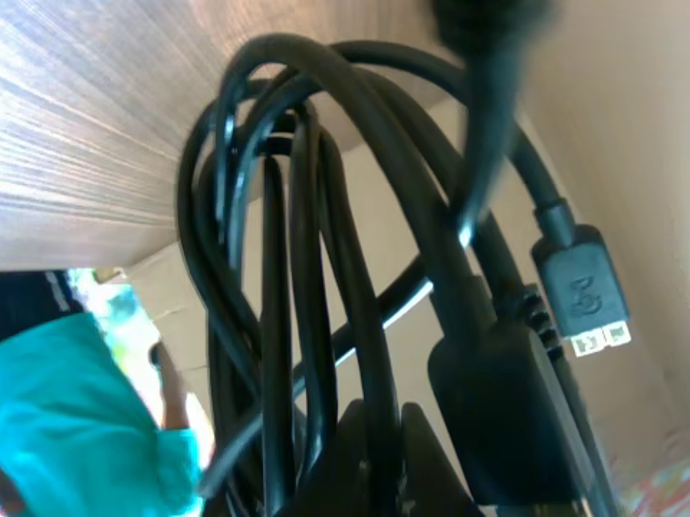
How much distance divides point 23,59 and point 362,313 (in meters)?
0.321

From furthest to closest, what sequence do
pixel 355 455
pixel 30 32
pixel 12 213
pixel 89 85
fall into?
1. pixel 12 213
2. pixel 89 85
3. pixel 30 32
4. pixel 355 455

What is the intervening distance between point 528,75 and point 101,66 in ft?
2.133

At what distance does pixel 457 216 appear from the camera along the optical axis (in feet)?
0.315

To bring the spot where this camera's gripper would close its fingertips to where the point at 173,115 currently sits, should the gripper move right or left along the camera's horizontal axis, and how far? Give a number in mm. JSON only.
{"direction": "left", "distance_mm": 167}

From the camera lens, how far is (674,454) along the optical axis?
788mm

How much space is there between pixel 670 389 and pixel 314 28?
85.0cm

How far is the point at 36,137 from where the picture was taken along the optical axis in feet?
1.274

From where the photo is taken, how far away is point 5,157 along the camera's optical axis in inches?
15.56

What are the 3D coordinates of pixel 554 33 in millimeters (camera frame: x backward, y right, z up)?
(-624, 292, 315)

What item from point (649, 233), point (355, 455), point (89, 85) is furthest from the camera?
point (649, 233)

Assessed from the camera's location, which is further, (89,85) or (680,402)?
(680,402)

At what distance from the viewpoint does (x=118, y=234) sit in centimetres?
69.6

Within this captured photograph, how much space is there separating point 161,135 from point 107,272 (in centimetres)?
47.2

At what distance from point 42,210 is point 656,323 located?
2.988 ft

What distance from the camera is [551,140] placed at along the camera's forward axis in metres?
0.786

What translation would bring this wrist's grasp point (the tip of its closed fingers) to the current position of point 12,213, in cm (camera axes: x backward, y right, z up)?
(-39.4, -33.5, 7.9)

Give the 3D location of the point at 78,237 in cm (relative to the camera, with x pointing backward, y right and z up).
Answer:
(-63.5, -34.4, 2.7)

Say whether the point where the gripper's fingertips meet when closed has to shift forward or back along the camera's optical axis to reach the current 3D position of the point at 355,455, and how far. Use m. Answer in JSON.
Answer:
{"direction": "back", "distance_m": 0.026}

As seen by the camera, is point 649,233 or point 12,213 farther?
point 649,233

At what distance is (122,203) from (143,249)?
0.821 ft

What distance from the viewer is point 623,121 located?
572mm

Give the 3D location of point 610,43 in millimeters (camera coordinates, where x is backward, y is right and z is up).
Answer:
(-522, 314, 255)

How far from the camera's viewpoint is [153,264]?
2.960ft

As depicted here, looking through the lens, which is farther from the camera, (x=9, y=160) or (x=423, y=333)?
(x=423, y=333)

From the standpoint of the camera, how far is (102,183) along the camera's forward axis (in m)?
0.518

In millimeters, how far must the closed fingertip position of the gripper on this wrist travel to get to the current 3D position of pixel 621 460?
924
